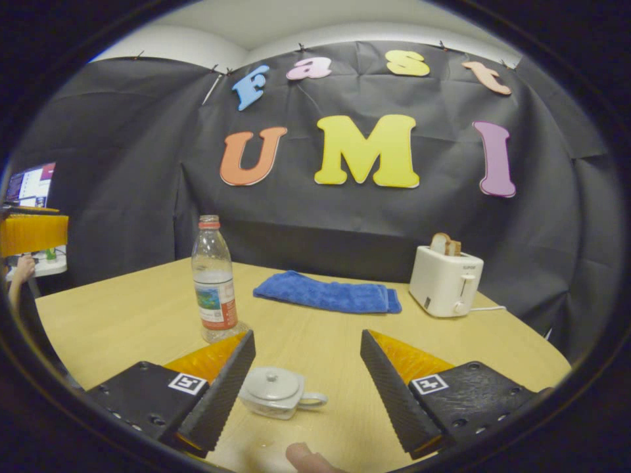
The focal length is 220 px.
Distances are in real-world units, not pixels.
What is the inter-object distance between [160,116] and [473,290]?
153.3 cm

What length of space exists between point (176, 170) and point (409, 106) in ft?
3.37

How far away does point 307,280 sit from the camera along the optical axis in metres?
0.61

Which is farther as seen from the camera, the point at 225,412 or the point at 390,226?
the point at 390,226

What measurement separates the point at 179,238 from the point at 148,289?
0.47 meters

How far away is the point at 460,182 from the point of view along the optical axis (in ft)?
1.87

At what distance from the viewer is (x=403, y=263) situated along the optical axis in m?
0.69

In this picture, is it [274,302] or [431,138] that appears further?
[431,138]

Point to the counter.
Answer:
[499, 341]

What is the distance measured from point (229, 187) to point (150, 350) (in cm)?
76.5

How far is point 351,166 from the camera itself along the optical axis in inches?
27.96

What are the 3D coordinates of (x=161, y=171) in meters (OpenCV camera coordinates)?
(-0.722, -0.376, 0.802)

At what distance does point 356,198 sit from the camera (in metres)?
0.71

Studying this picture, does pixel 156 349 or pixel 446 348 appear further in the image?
pixel 446 348

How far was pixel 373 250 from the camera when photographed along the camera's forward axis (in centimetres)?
71.7

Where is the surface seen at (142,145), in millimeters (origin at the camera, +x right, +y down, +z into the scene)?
(-880, -578, 765)

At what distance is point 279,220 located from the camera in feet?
2.63

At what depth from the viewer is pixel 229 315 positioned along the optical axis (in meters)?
0.29
